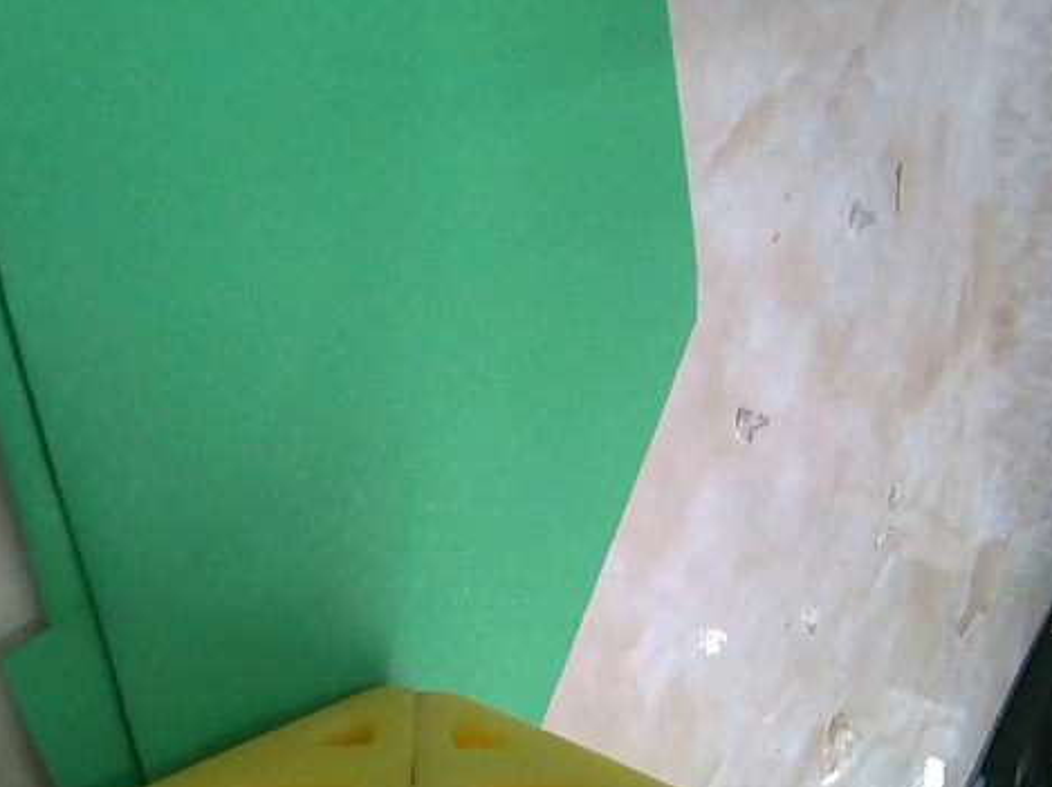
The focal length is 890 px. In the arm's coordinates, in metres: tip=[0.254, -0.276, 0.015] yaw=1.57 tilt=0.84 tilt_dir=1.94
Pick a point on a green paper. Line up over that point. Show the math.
Green paper: pixel (324, 140)
Spot straight below the gripper: (396, 728)
Gap right in the picture ~ -0.009 m
Gap up in the picture ~ 0.061 m
Picture right, in the arm's axes = (cos(yaw), sin(yaw)) = (cos(1.57), sin(1.57)) = (0.001, 1.000)
Picture up, in the arm's axes = (-sin(yaw), cos(yaw)) = (-1.000, 0.001)
Move = gap right * picture right + gap up * picture up = -0.009 * (0.001, 1.000) + 0.061 * (-1.000, 0.001) = (-0.061, -0.009) m
Target = tip + move = (0.254, -0.276) + (-0.061, -0.009) = (0.193, -0.285) m
Distance to move = sqrt((-0.061)**2 + (-0.009)**2) = 0.062 m
Already lined up (within 0.02 m)? 0.062 >= 0.02, so no
